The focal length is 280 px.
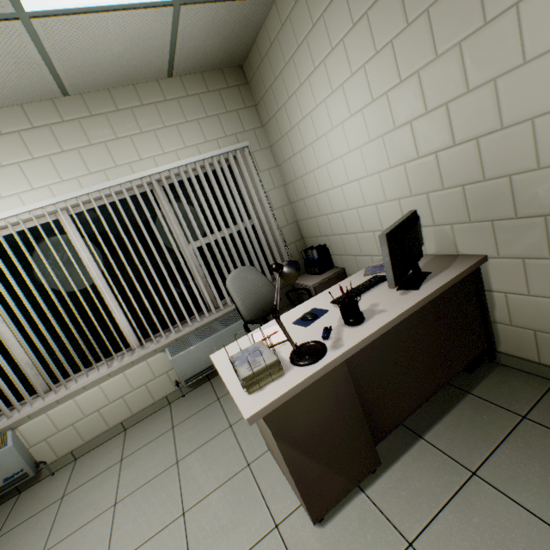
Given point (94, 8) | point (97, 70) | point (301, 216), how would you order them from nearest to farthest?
1. point (94, 8)
2. point (97, 70)
3. point (301, 216)

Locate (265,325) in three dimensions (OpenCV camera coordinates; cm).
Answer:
(-7, 38, 206)

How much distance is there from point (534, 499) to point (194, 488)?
200 cm

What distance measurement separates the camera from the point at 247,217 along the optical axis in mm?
3277

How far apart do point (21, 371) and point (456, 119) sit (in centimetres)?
426

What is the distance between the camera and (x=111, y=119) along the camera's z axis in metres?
2.78

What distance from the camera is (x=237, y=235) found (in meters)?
3.24

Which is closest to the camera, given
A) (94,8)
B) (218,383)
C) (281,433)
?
(281,433)

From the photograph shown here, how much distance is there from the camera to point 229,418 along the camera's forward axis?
259 cm

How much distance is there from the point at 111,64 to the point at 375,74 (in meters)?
2.24

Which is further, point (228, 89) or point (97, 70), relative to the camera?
point (228, 89)

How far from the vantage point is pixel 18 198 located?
2533 millimetres

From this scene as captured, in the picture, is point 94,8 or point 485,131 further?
point 94,8

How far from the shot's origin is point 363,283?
2.07 metres

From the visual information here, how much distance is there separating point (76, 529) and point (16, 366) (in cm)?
165

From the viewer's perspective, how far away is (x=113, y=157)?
2.81m

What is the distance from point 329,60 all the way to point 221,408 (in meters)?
3.27

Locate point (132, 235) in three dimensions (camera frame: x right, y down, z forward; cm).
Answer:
(-160, -44, 309)

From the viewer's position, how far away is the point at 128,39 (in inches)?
87.1

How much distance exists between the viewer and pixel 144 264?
316 cm

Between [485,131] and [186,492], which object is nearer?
[485,131]

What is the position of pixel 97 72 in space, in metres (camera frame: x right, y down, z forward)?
(-1.58, -1.80, 2.45)

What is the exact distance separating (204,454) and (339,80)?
324 centimetres
